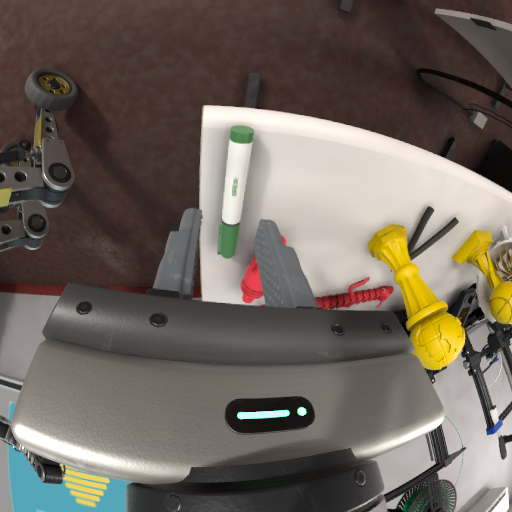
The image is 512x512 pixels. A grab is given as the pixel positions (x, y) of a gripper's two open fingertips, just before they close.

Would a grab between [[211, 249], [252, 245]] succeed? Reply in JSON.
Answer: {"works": false, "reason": "off_balance"}

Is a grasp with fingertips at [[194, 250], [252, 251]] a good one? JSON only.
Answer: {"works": false, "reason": "slips"}

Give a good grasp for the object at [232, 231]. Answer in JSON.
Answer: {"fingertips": [[210, 197], [253, 198]]}

